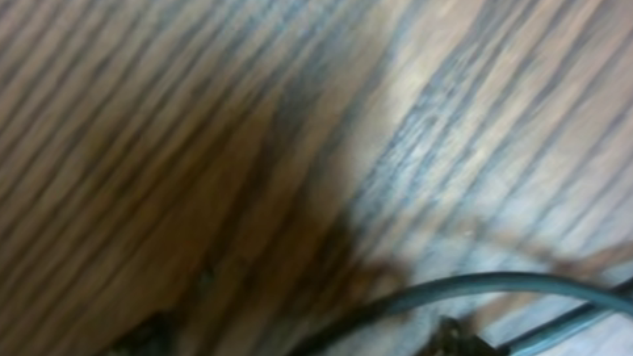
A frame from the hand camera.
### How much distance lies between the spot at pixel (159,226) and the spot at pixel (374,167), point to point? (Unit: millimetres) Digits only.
50

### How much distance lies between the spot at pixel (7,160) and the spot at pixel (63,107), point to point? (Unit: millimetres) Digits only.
17

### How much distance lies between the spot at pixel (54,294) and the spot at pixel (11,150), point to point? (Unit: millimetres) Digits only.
34

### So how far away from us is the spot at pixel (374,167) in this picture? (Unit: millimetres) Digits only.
97

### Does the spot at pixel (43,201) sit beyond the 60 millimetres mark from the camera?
Yes.

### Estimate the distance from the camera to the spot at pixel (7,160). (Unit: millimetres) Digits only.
89

